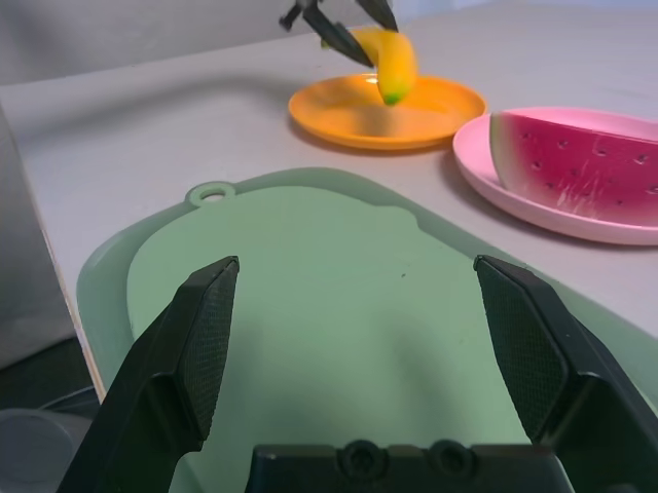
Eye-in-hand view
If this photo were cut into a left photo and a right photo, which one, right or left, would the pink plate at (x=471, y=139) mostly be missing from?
left
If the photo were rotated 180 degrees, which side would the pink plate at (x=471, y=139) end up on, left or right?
left
